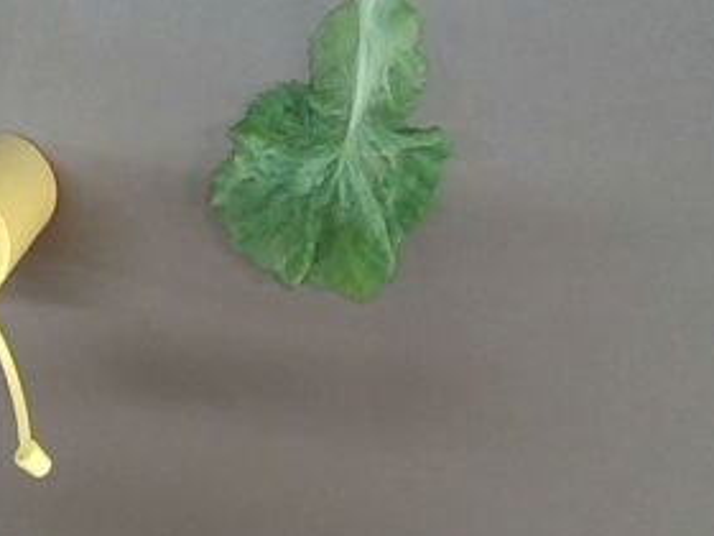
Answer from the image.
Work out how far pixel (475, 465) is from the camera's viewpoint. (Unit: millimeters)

Maybe 604 mm.

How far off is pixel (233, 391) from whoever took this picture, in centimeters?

It's roughly 57.6 cm from the lens.

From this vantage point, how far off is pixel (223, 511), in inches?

It's 23.4 in away.

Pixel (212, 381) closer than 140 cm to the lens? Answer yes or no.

Yes.

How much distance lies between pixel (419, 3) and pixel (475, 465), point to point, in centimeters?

It comes to 26.8 cm.

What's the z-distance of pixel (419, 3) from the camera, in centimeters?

53.2 cm or so.

